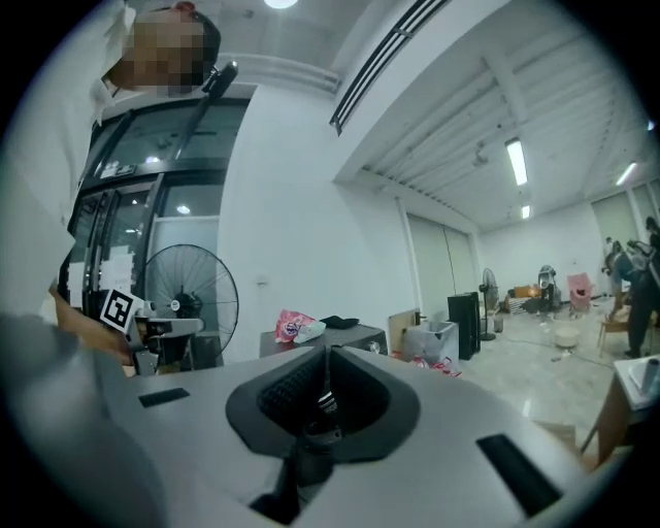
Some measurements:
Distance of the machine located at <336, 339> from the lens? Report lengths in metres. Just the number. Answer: 0.725
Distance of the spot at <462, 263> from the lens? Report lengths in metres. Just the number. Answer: 3.640
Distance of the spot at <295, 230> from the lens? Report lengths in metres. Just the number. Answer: 1.511
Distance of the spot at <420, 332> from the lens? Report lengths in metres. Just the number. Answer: 1.608
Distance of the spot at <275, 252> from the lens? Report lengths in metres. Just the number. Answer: 1.397
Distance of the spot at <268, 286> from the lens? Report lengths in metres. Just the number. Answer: 1.318
